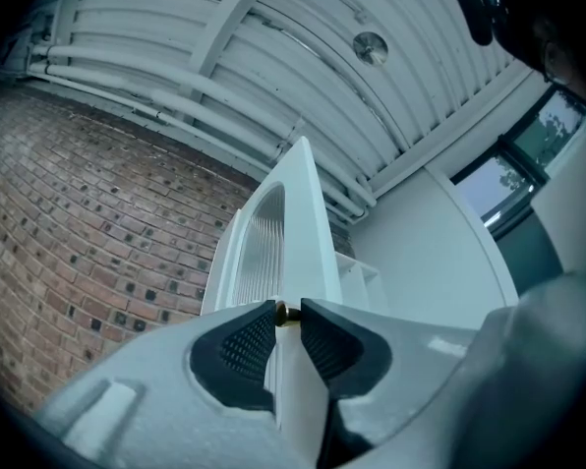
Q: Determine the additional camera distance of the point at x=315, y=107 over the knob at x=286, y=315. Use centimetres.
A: 84.7 centimetres
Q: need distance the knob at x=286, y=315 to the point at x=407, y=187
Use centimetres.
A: 172.3 centimetres
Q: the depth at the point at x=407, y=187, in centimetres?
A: 125.3 centimetres
